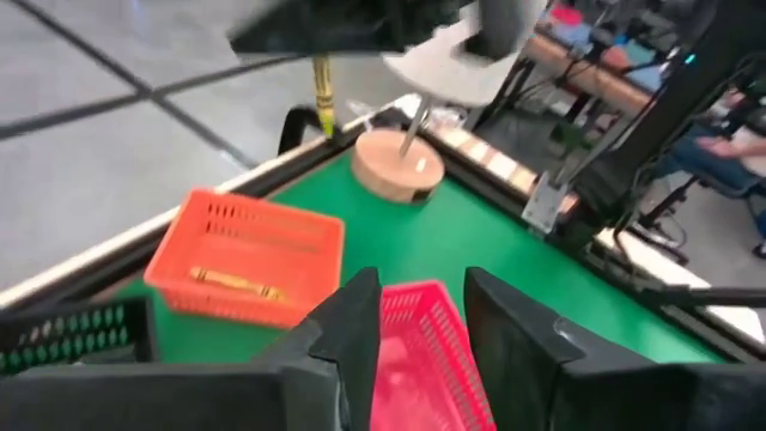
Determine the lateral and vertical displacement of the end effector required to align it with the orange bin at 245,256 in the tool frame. Left by 15.8 cm, down by 12.0 cm
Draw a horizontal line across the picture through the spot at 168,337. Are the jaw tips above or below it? Above
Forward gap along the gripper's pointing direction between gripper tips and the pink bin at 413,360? Approx. 22.8 cm
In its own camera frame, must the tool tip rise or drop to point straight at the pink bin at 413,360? Down
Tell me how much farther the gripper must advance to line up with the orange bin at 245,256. Approx. 27.0 cm
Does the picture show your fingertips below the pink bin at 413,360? No
